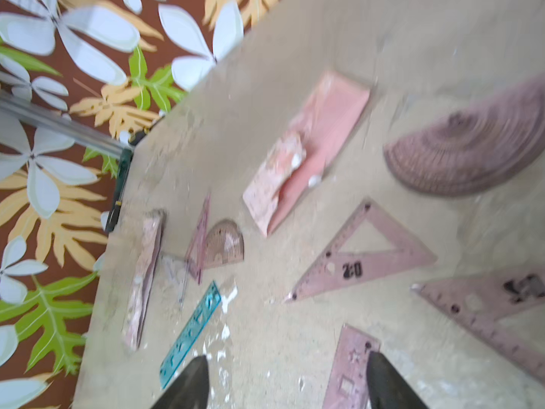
[request] Give me the depth of the protractor at column 474, row 142. Report lengths in inches.
[reply] ~6.5in
[request] How far are the pincers' tips from the teal ruler at column 195, row 328? Report lengths in inches.
[reply] ~10.5in
[request] If the gripper moves 4.9in in the direction it points, is it still short of the pink straight ruler at column 348, row 376, or not?
[reply] No
[request] Which way, and how far, should the hand shift sideways to be centered on the pink straight ruler at column 348, row 376? Report lengths in inches.
[reply] Right by 1.8in
[request] Q: in the tool frame, how should the end effector translate to align with the protractor at column 474, row 142? Report lengths in inches.
[reply] Right by 4.7in, up by 2.3in
[request] How far is the pink straight ruler at column 348, row 376 displaced vertically from the end effector's aim, in the end effector frame? Report lengths in inches.
[reply] Down by 3.4in
